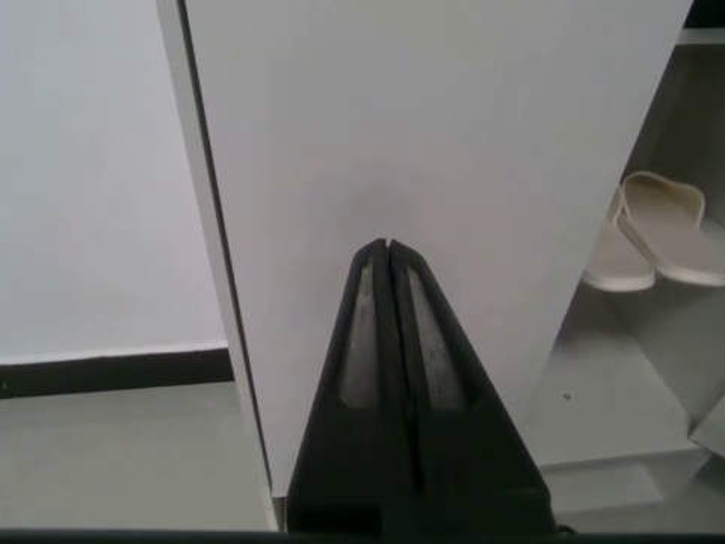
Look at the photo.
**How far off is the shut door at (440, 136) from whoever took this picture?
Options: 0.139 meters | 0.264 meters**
0.264 meters

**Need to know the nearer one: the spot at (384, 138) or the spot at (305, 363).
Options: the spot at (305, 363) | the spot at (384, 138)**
the spot at (384, 138)

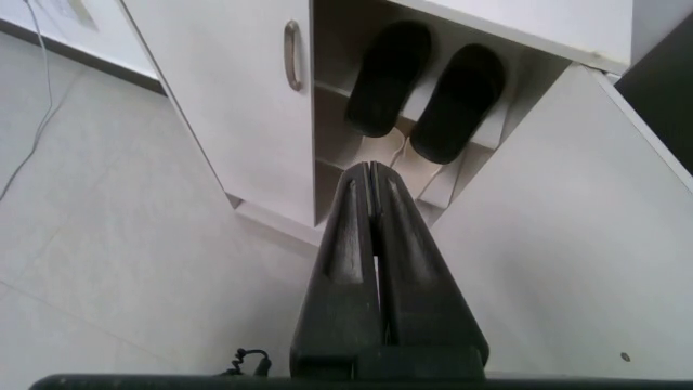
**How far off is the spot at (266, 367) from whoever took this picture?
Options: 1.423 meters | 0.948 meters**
0.948 meters

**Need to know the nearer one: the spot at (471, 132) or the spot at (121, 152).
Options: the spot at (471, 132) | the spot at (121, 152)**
the spot at (471, 132)

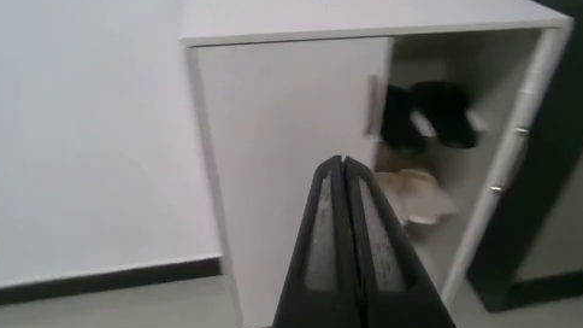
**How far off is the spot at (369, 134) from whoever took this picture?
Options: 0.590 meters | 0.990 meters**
0.590 meters

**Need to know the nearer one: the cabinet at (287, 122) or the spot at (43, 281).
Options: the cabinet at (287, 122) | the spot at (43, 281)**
the cabinet at (287, 122)

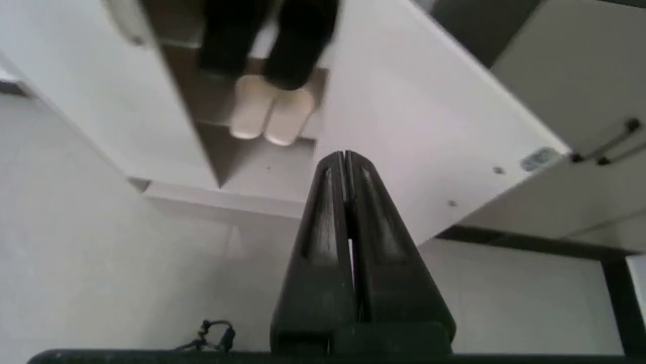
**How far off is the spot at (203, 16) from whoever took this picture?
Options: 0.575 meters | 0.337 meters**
0.575 meters

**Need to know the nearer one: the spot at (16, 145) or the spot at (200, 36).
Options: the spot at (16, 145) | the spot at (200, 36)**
the spot at (200, 36)

